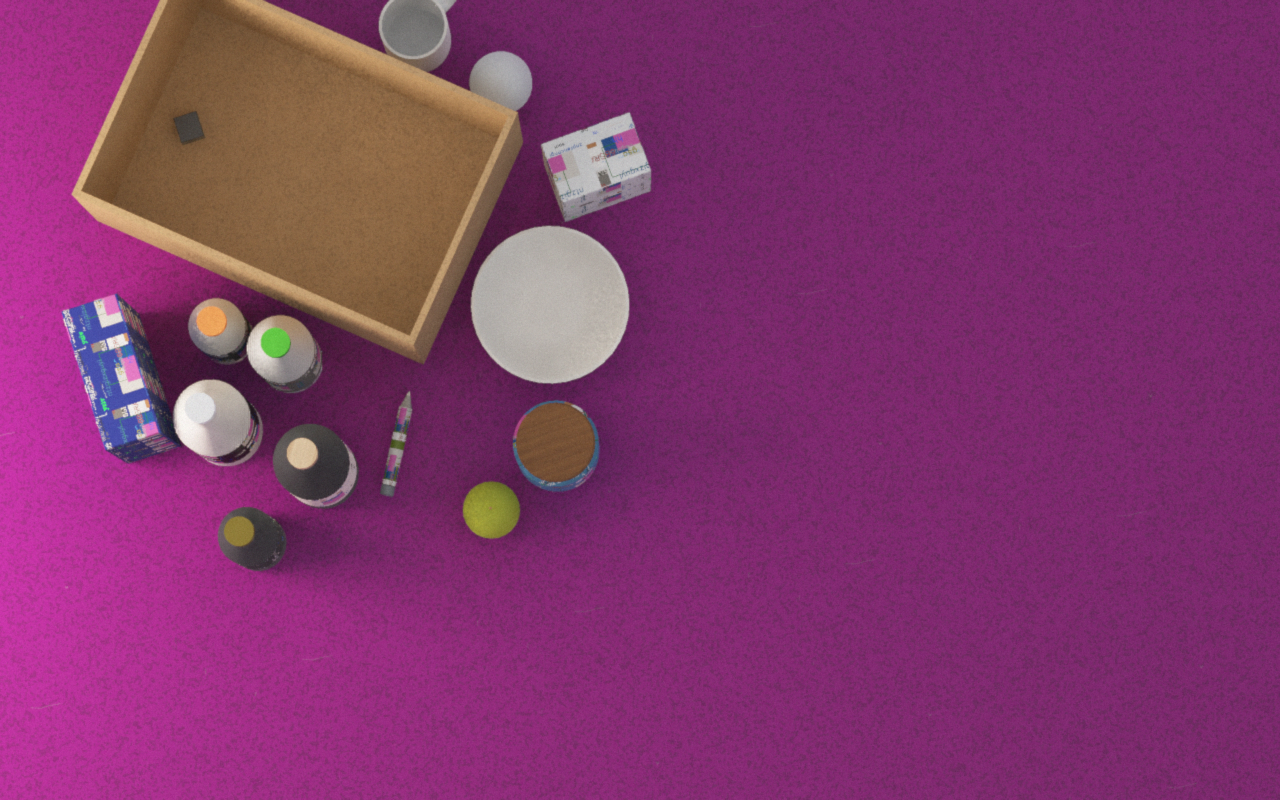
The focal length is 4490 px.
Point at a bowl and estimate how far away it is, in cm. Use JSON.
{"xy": [550, 304], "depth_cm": 476.6}
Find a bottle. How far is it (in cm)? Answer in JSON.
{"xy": [220, 331], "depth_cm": 458.9}
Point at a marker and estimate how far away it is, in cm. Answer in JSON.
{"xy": [396, 447], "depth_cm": 474.3}
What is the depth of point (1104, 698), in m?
4.737
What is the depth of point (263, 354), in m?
4.583
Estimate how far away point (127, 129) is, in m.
4.671
